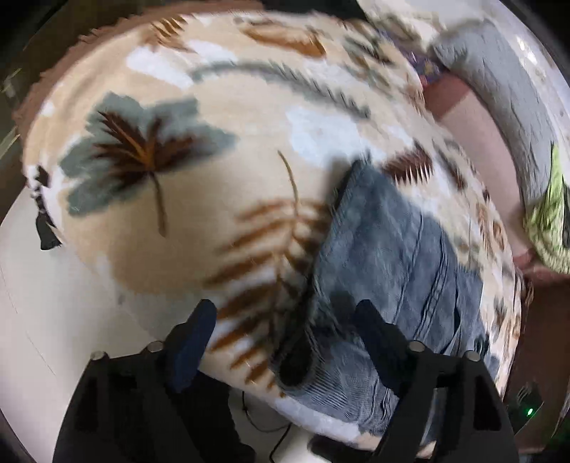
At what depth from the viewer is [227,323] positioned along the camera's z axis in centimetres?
12.3

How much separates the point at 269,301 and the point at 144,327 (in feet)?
0.27

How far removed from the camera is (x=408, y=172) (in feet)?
0.79

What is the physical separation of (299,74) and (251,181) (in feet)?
0.59

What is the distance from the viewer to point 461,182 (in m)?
0.35

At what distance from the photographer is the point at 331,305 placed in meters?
0.12

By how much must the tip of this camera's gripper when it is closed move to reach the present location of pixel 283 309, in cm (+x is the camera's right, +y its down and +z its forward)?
(0.0, 0.7, 0.5)

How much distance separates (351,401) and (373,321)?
0.06 metres

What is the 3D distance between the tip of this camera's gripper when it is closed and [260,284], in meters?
0.02

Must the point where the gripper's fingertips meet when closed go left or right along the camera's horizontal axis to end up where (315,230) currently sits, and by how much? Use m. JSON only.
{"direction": "right", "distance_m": 0.023}

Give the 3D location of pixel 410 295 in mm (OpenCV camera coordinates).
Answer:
(89, 36, 134)

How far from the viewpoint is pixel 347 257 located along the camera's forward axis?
127 mm

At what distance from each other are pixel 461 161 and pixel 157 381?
67.0cm

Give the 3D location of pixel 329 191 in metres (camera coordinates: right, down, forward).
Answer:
(0.037, -0.043, 0.171)

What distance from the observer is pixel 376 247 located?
0.434 ft

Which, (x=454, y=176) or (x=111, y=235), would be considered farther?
(x=454, y=176)

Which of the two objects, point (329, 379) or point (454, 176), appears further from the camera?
point (454, 176)

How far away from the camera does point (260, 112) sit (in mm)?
168

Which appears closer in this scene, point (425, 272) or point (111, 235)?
point (111, 235)

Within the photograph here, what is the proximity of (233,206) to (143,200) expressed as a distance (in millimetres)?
62

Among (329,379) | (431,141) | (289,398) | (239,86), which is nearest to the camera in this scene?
(329,379)

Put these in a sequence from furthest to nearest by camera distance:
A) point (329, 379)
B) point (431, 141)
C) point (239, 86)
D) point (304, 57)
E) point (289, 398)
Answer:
1. point (431, 141)
2. point (304, 57)
3. point (239, 86)
4. point (289, 398)
5. point (329, 379)

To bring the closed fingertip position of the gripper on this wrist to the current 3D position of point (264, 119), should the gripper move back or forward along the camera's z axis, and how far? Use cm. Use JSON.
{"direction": "forward", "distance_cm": 3.6}

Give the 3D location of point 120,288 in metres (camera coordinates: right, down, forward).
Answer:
(-0.105, 0.028, 0.110)

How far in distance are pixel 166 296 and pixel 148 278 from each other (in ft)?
0.05

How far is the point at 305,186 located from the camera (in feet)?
0.54

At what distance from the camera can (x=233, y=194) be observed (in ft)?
0.46
